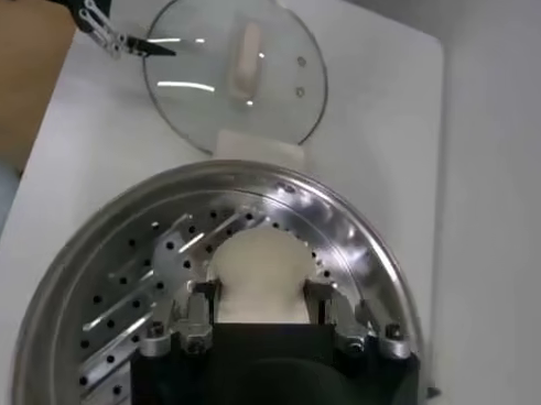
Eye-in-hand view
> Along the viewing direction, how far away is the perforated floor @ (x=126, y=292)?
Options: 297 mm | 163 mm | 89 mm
297 mm
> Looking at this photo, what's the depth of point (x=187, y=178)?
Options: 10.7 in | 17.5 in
10.7 in
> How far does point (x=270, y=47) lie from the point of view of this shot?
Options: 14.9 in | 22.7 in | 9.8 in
22.7 in
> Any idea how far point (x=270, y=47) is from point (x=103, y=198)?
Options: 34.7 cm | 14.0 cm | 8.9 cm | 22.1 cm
34.7 cm
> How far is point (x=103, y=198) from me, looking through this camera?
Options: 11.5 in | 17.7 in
17.7 in
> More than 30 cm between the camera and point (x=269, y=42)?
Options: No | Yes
Yes
